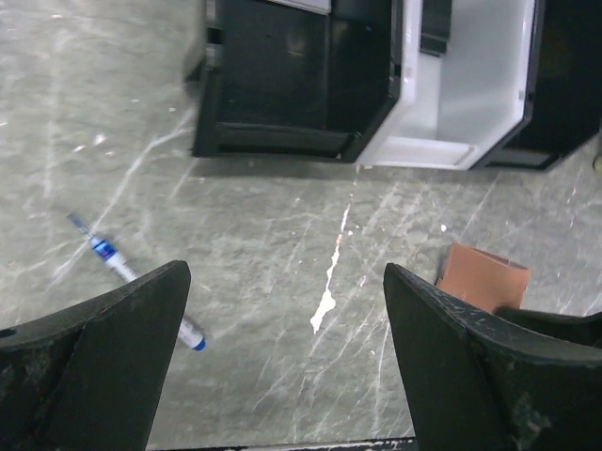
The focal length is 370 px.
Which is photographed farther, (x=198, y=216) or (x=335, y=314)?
(x=335, y=314)

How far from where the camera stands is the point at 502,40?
285 mm

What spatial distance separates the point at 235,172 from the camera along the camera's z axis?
0.887 ft

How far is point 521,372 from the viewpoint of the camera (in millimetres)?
63

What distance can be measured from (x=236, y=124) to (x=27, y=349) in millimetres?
176

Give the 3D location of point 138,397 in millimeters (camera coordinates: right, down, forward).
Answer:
(-47, 49, 106)

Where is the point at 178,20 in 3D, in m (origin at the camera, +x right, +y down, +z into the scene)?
(-0.080, -0.137, 0.240)

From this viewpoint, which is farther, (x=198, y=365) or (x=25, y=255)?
(x=198, y=365)

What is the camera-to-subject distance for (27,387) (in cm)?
6.3

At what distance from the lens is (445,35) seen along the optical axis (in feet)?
1.075

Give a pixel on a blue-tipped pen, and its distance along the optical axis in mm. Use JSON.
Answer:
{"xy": [104, 251], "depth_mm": 232}

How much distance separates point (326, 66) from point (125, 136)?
0.159m

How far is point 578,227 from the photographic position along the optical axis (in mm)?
477

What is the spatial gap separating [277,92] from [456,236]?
23.5cm

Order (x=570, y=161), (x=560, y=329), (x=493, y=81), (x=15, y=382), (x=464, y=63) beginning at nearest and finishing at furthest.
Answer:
1. (x=15, y=382)
2. (x=560, y=329)
3. (x=493, y=81)
4. (x=464, y=63)
5. (x=570, y=161)

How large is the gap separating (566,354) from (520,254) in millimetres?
422

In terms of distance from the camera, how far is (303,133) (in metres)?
0.243

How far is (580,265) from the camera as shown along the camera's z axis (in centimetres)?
49.1
